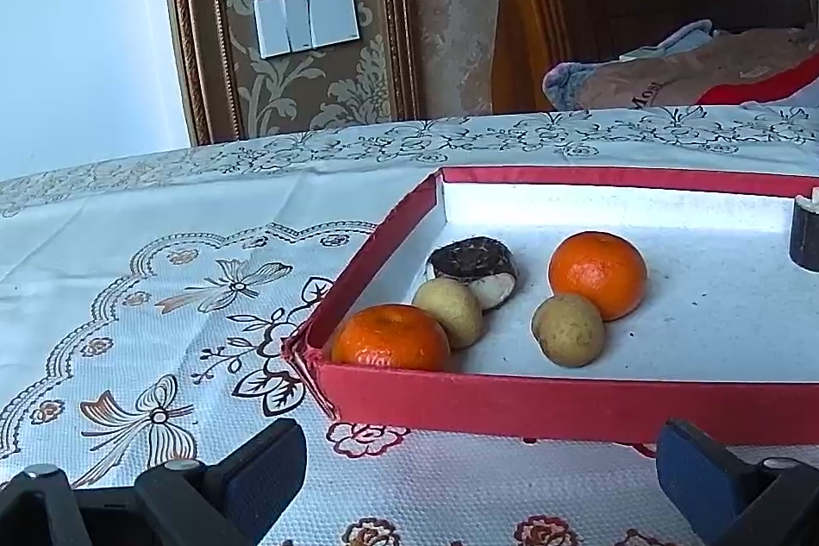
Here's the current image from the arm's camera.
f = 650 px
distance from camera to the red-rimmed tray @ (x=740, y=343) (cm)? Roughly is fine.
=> 26 cm
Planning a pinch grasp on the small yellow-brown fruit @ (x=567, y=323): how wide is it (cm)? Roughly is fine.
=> 3 cm
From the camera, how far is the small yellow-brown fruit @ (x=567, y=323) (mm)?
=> 245 mm
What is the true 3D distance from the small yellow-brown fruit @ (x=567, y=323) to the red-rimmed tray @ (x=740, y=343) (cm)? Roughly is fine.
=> 8 cm
